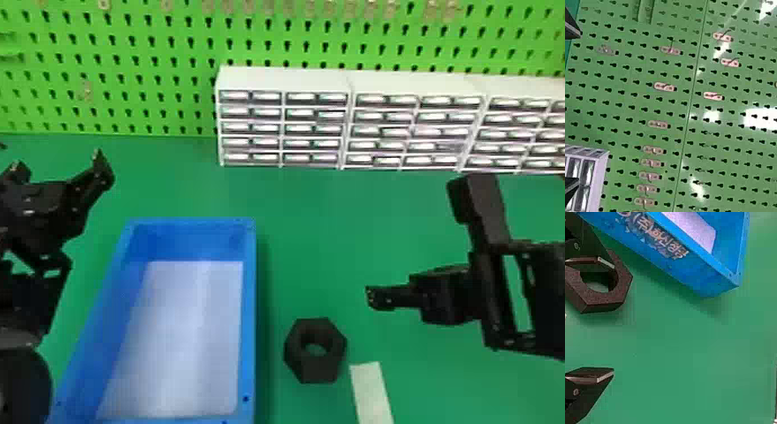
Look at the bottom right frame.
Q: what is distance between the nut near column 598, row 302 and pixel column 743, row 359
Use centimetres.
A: 38.9 centimetres
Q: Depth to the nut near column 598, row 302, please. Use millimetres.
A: 275 millimetres
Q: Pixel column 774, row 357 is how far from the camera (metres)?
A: 0.575 metres
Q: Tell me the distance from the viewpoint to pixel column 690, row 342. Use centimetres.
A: 40.9 centimetres
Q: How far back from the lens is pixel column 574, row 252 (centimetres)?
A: 12.2 centimetres
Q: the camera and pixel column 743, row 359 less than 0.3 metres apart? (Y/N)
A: N
